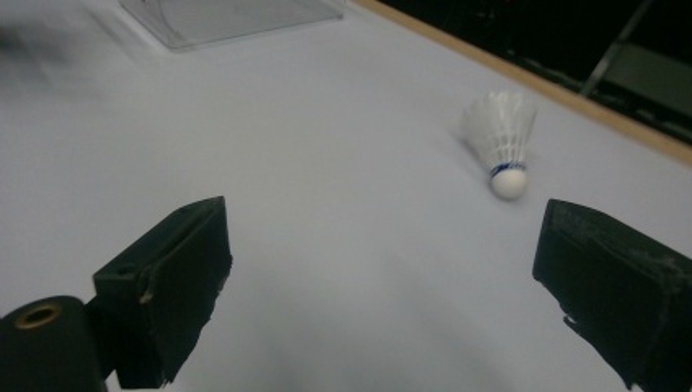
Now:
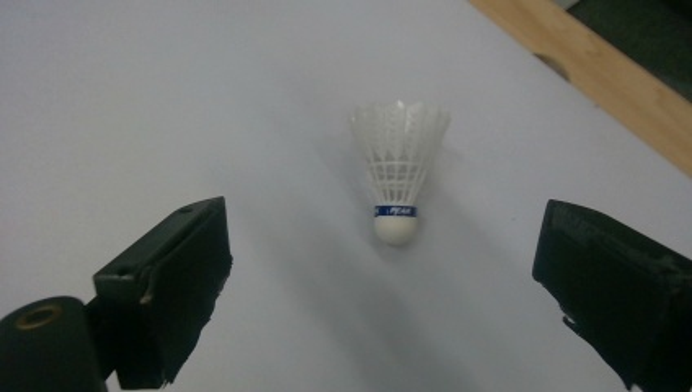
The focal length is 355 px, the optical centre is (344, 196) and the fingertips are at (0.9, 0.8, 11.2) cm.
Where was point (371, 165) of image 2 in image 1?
[486, 139]
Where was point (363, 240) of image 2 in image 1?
[482, 198]
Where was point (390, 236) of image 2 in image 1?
[507, 190]
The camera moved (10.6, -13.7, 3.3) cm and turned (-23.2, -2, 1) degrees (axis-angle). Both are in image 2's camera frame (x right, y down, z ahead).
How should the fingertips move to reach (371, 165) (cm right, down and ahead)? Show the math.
Same point in image 1: (486, 139)
Lens distortion: small
With the camera's turn undone = (486, 139) rotated by (23.2, 2, -1) degrees = (524, -35)
Parallax in y = -35 - 165 = -200 px
Pixels from centre = -35 - 196 = -231 px
Depth = (focal length * move down - pixels from centre * move ahead) / parallax = (355 * (-13.7) - (-231) * 3.3) / (-200) = (-4863.5 - (-762.3)) / (-200) = -4101.2 / (-200) = 20.5 cm
Right of the camera = (x - centre x) * depth / focal length = (371 - 344) * 20.5 / 355 = 1.6 cm
Down from the camera = (y - centre y) * depth / focal length = (165 - 196) * 20.5 / 355 = -1.8 cm
From the fingertips = (right, down, depth) - fingertips = (1.6, -1.8, 20.5) - (0.9, 0.8, 11.2) = (0.7, -2.6, 9.3) cm
Would the fingertips close on that exact spot? no
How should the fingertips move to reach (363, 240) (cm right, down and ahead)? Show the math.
Same point in image 1: (482, 198)
Lens distortion: small
With the camera's turn undone = (482, 198) rotated by (23.2, 2, -1) degrees = (508, 42)
Parallax in y = 42 - 240 = -198 px
Pixels from centre = 42 - 196 = -154 px
Depth = (focal length * move down - pixels from centre * move ahead) / parallax = (355 * (-13.7) - (-154) * 3.3) / (-198) = (-4863.5 - (-508.2)) / (-198) = -4355.3 / (-198) = 22.0 cm
Right of the camera = (x - centre x) * depth / focal length = (363 - 344) * 22.0 / 355 = 1.2 cm
Down from the camera = (y - centre y) * depth / focal length = (240 - 196) * 22.0 / 355 = 2.7 cm
From the fingertips = (right, down, depth) - fingertips = (1.2, 2.7, 22.0) - (0.9, 0.8, 11.2) = (0.3, 1.9, 10.8) cm
Would the fingertips close on that exact spot? no
